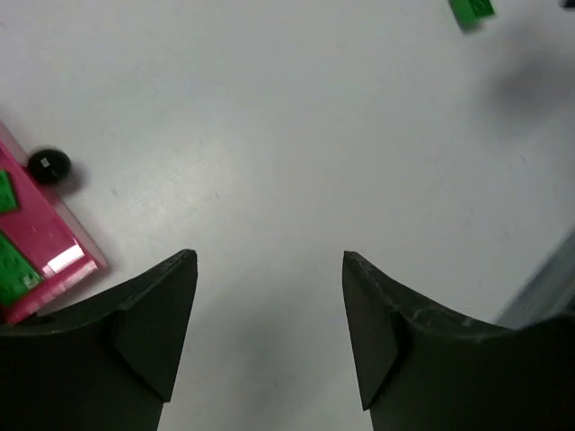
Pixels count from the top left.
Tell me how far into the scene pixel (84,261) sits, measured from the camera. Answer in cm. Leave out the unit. 28.2
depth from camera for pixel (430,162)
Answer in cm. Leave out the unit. 37.9
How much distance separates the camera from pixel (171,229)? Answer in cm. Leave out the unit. 31.4
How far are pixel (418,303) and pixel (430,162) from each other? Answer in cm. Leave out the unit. 32.8
